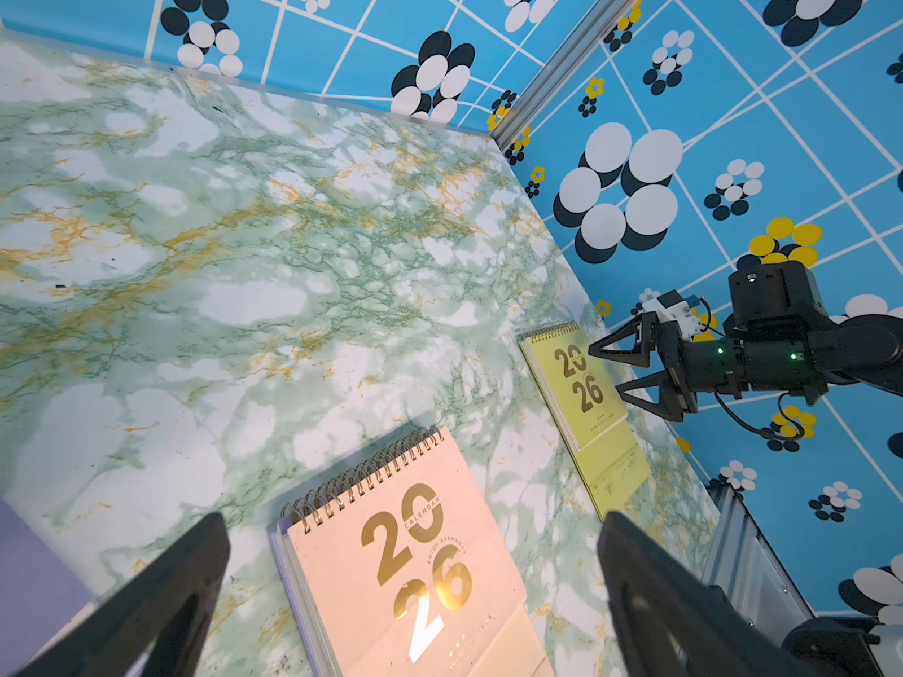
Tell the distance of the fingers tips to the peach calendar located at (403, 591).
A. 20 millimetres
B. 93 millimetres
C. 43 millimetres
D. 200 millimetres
D
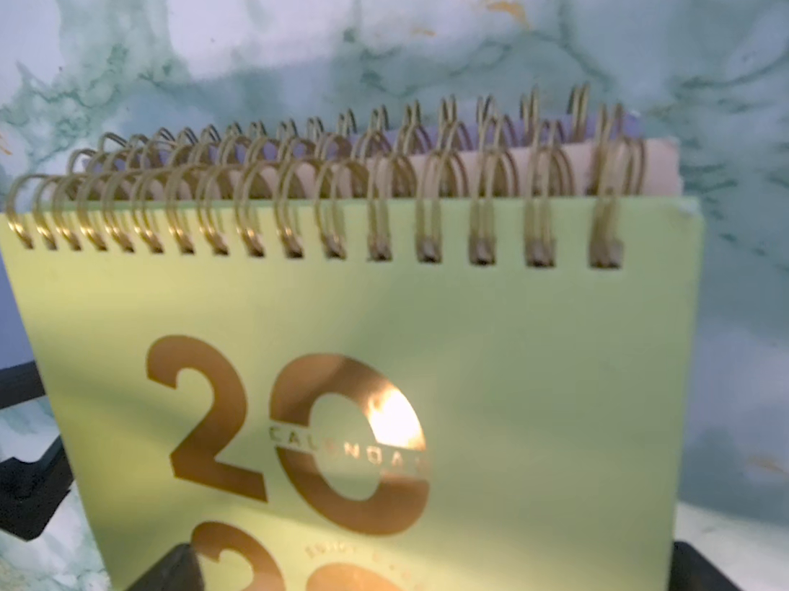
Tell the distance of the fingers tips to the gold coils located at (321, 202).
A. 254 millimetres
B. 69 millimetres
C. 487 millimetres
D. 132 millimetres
B
